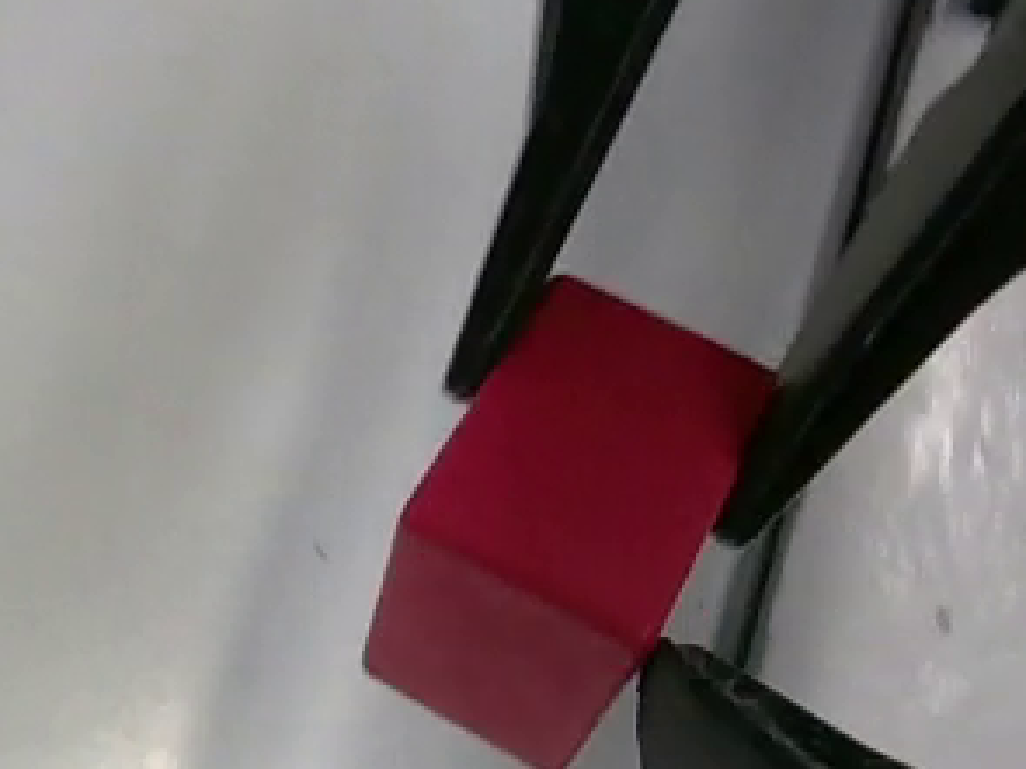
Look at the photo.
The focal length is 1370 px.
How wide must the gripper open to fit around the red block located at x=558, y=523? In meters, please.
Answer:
~0.029 meters
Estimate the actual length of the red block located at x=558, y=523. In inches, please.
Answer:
~2.2 inches
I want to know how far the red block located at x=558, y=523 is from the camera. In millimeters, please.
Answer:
~147 millimeters
